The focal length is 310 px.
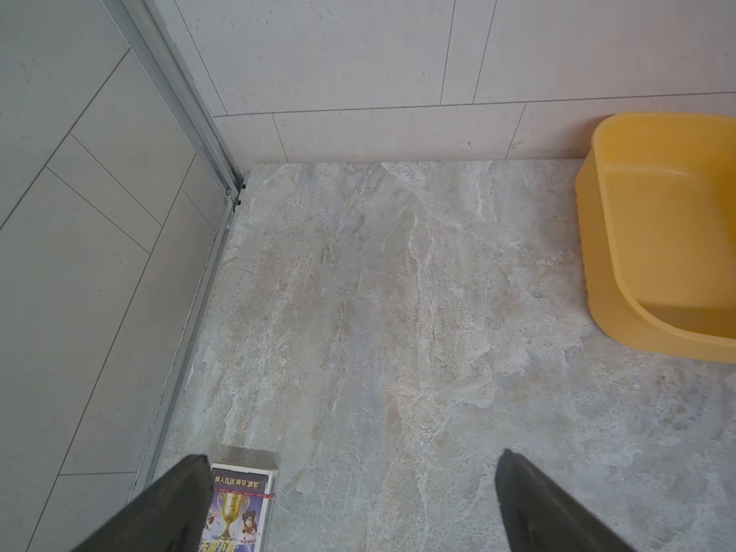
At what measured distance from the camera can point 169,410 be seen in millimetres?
323

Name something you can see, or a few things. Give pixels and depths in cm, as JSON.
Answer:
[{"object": "small printed card box", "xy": [239, 506], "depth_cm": 24.5}]

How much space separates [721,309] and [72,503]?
617 mm

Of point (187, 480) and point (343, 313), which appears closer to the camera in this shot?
point (187, 480)

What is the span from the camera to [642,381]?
0.947 ft

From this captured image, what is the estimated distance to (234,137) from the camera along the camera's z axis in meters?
0.434

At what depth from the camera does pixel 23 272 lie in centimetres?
21.8

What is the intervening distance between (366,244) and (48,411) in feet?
1.051

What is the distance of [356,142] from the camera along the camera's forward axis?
42.9cm

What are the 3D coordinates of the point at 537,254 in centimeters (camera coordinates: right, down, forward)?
(19.0, -2.2, 35.5)

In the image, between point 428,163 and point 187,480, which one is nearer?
point 187,480

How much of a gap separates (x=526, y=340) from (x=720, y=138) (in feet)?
1.029

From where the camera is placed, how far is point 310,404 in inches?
11.68

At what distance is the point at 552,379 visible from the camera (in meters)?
0.294

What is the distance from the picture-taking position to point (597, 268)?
302 mm

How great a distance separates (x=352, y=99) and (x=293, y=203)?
0.466ft

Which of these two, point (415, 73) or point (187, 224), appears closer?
point (415, 73)

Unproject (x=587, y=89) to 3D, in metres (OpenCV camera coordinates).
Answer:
(0.244, -0.194, 0.362)
